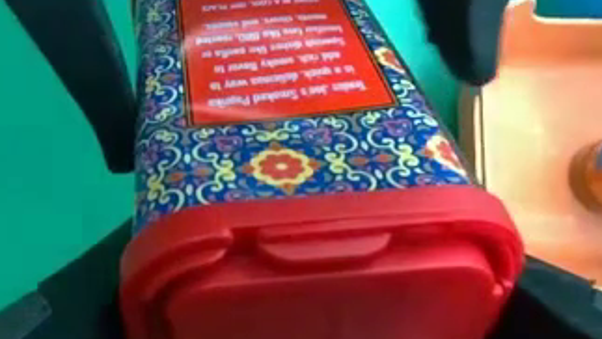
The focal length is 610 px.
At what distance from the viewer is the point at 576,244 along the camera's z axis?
370 millimetres

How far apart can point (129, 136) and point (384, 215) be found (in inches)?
1.80

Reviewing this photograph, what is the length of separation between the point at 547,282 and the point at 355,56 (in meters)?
0.041

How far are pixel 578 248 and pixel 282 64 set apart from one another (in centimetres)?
32.7

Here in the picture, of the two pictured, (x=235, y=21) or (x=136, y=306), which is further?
(x=235, y=21)

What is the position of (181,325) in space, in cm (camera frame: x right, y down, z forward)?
(-1.4, 1.7, 6.8)

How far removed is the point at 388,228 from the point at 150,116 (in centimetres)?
3.7

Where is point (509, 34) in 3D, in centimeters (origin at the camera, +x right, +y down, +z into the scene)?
(11.4, -7.5, 34.2)

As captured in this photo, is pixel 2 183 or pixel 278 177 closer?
pixel 278 177

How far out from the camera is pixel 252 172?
7.3cm

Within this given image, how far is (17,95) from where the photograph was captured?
0.363 meters

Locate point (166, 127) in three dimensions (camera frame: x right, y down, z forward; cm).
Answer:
(-1.8, -0.6, 8.0)

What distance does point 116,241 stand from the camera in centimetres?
8.8

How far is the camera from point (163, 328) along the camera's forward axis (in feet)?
0.225

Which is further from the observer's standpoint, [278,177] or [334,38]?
[334,38]

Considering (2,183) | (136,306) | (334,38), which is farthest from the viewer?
(2,183)

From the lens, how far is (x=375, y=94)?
0.087 m

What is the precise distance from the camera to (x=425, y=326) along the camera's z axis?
77 mm

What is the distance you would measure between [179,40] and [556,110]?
0.333m

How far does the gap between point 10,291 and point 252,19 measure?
316 mm

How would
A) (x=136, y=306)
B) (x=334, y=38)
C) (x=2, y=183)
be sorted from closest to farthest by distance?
(x=136, y=306), (x=334, y=38), (x=2, y=183)

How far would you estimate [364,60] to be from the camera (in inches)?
3.66

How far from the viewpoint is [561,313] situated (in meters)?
0.073
